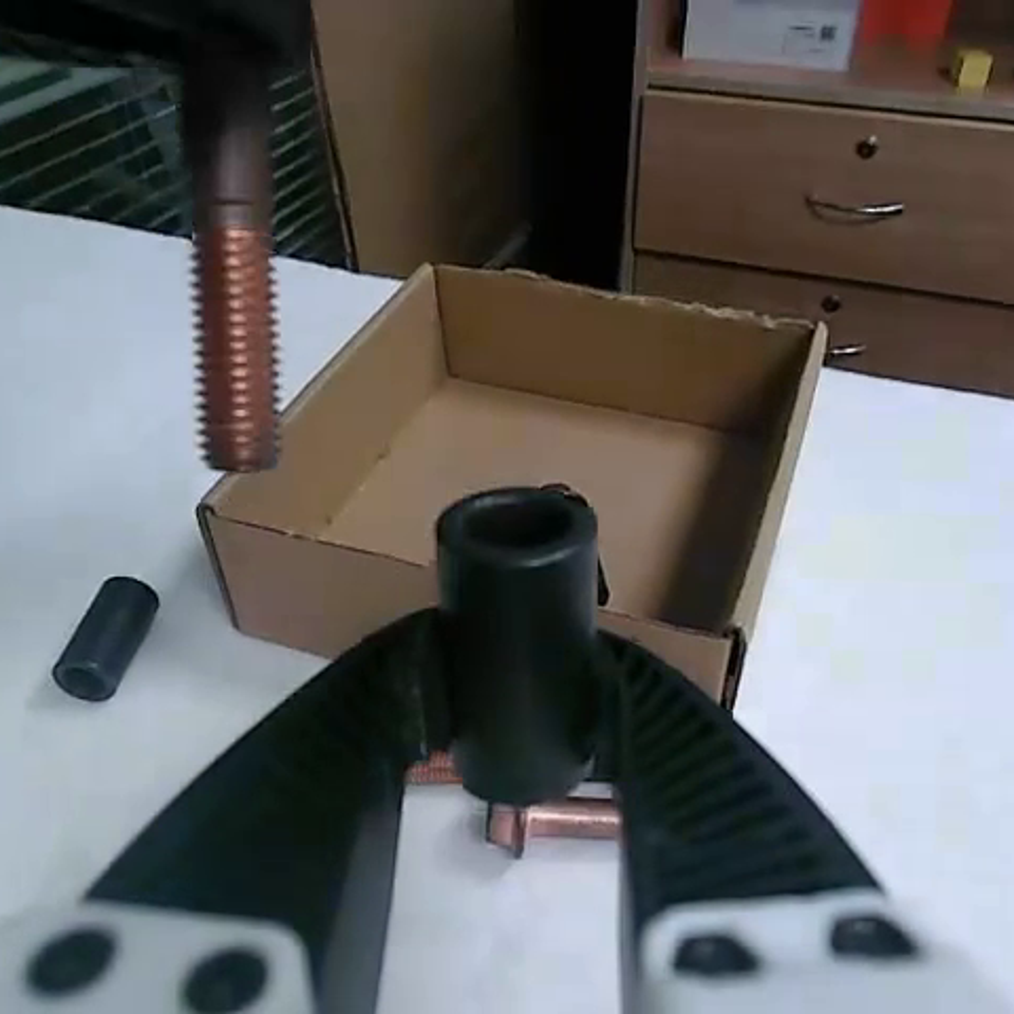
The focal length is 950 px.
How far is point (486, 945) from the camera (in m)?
0.22
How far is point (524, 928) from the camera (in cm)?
22.5
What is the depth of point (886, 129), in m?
1.13
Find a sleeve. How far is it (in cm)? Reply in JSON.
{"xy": [518, 611], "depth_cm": 11.8}
